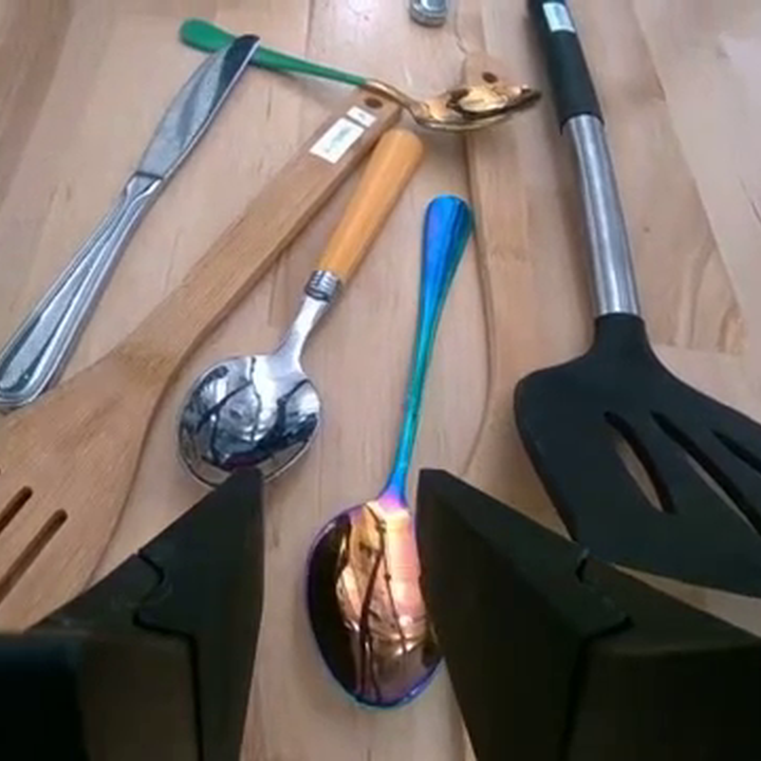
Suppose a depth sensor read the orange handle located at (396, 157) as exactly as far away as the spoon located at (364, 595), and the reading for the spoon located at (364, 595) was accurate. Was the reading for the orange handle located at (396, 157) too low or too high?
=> too low
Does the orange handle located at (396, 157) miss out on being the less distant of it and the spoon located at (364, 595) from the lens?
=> yes
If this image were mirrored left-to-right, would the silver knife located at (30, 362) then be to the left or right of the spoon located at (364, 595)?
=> right
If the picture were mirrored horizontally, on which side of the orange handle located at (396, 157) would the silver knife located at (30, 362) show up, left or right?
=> right
